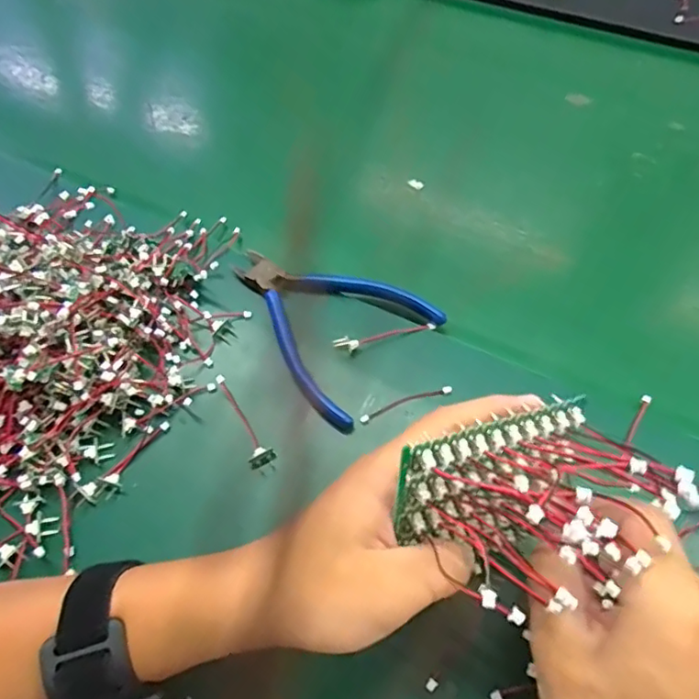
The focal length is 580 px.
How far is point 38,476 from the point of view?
1.074 ft

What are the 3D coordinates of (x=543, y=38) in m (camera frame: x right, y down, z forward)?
(0.186, -0.299, 0.563)

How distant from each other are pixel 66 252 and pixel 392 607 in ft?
0.977

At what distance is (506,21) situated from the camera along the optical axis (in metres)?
0.585

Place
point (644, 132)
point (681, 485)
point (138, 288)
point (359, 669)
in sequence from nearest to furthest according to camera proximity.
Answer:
point (681, 485), point (359, 669), point (138, 288), point (644, 132)

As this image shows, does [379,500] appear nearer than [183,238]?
Yes

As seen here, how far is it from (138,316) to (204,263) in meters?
0.065

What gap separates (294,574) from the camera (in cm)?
22.4

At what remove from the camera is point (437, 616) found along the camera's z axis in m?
0.286

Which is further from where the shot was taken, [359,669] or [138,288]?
[138,288]

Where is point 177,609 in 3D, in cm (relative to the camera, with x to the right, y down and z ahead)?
(-6.8, 10.3, 22.7)

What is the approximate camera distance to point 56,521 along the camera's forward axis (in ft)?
1.058

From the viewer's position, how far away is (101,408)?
1.128 feet

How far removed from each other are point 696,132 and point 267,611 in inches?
19.28

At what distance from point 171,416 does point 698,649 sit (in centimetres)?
28.3

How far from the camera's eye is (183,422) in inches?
13.97

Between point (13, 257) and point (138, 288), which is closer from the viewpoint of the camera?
point (13, 257)

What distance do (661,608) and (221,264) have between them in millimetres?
323

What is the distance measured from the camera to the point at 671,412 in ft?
1.546

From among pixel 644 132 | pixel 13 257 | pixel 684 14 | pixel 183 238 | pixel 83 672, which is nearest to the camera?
pixel 83 672

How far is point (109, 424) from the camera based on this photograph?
1.140 feet

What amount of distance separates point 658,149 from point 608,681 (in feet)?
1.384

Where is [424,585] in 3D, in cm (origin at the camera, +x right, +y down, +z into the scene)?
(2.8, 8.9, 21.7)
